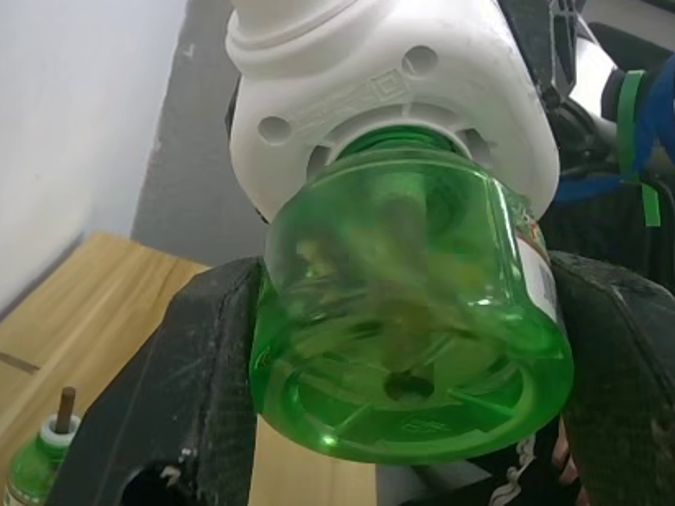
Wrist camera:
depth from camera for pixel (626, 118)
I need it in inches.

About 11.4 inches.

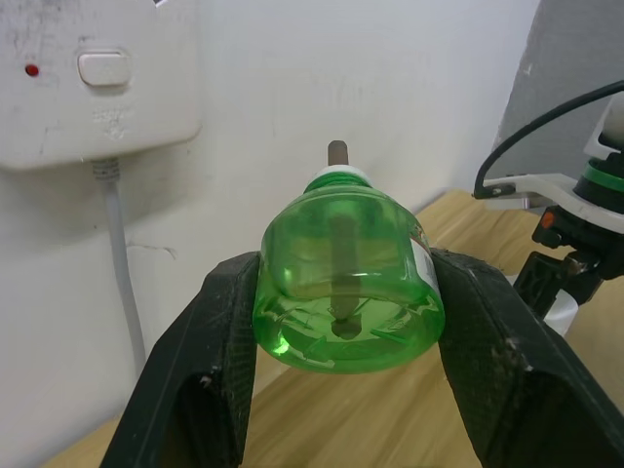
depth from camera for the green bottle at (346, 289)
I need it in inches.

About 3.0 inches.

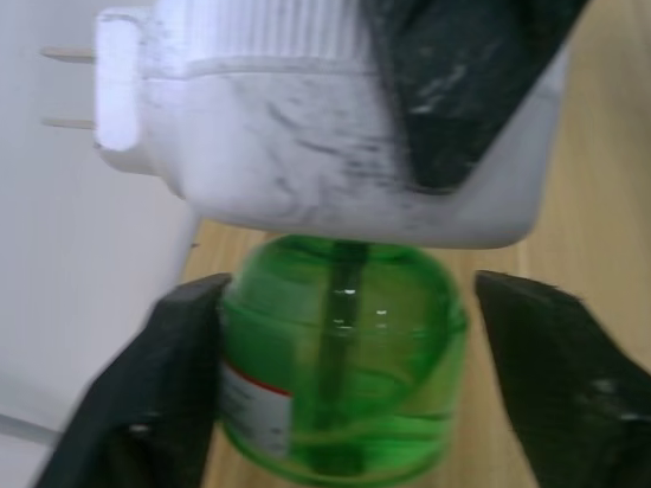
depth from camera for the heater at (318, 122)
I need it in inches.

About 2.2 inches.

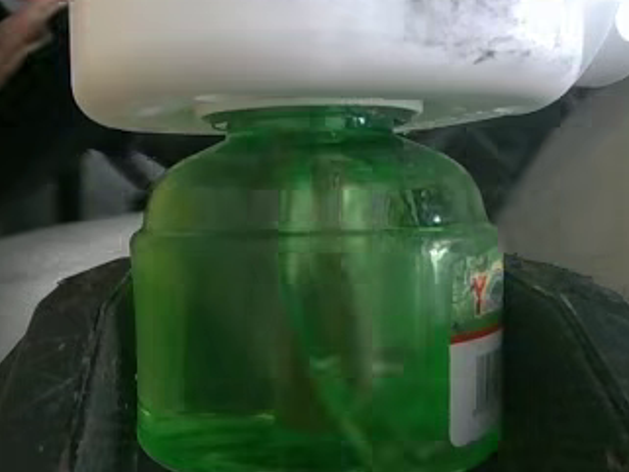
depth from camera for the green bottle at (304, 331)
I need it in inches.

About 3.0 inches.

